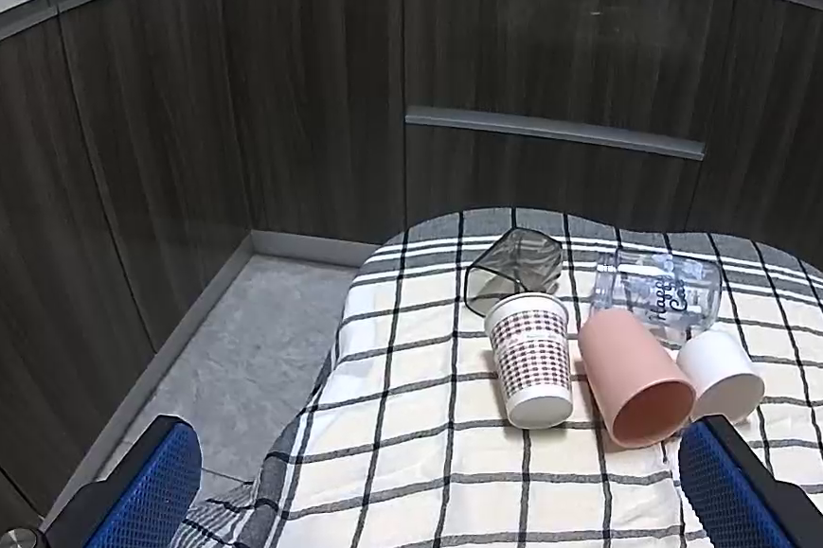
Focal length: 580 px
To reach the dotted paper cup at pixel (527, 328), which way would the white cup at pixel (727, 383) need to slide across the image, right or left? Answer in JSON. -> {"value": "left"}
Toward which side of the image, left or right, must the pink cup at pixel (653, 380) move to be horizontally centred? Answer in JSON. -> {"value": "left"}
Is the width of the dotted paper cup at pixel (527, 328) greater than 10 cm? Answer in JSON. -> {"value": false}
